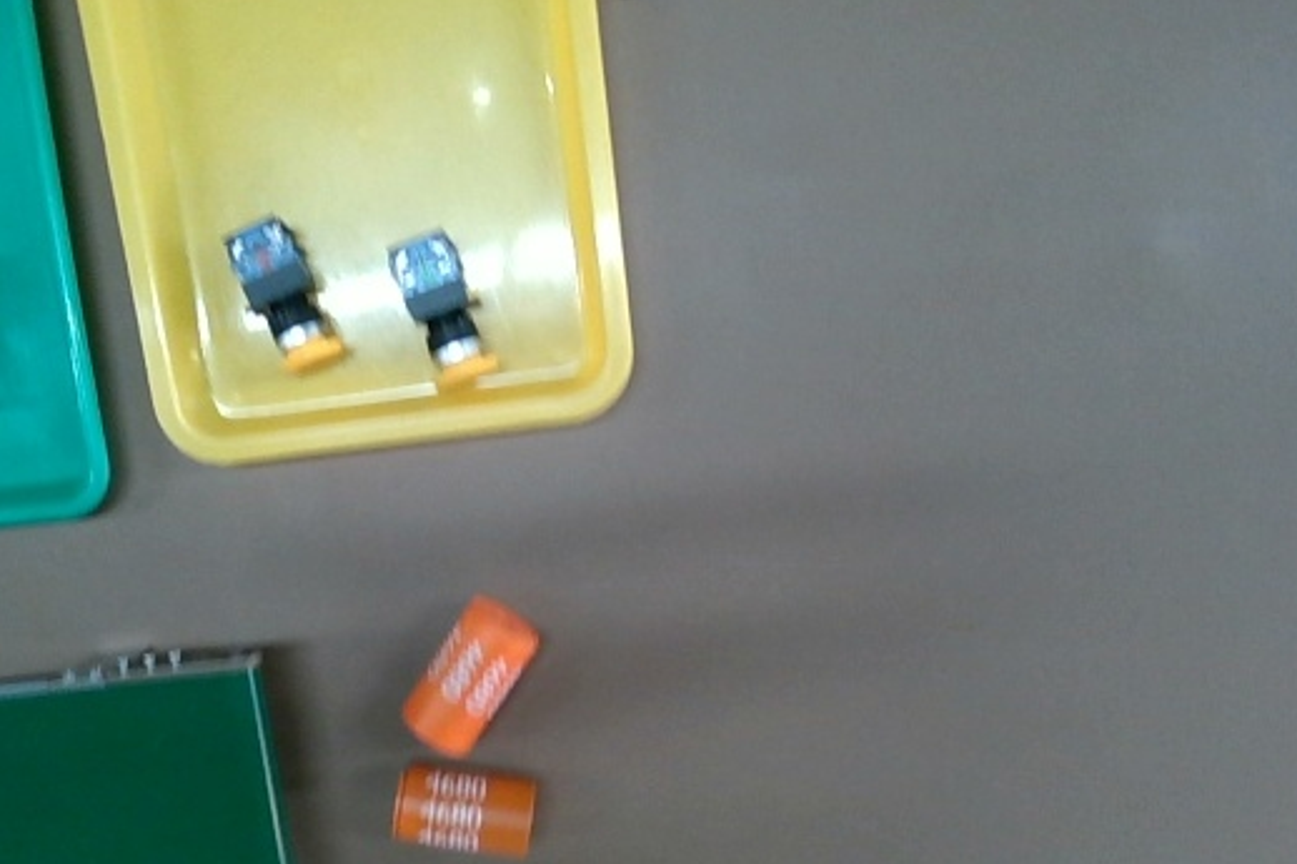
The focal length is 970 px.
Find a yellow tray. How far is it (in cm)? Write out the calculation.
Location: (364, 96)
Opposite edges: (118, 210), (609, 157)
Apparent span = sqrt((609 - 118)^2 + (210 - 157)^2) = 494 px
Real span: about 26.3 cm
Distance from the camera = focal length * real span / apparent span = 970 * 26.3 / 494 = 51.6 cm
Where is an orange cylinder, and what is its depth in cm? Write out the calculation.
Location: (459, 810)
Opposite edges: (396, 800), (532, 819)
Apparent span = sqrt((532 - 396)^2 + (819 - 800)^2) = 137 px
Real span: about 8.1 cm
Distance from the camera = focal length * real span / apparent span = 970 * 8.1 / 137 = 57.4 cm
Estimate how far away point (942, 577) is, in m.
0.566
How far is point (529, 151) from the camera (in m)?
0.529
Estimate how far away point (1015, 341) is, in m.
0.541
